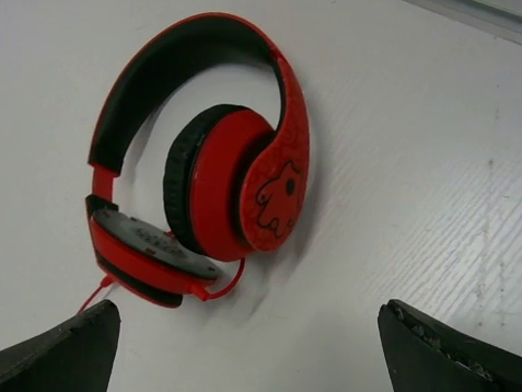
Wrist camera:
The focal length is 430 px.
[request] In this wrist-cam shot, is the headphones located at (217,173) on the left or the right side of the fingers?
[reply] Left
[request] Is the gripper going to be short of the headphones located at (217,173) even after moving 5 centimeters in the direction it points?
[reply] Yep
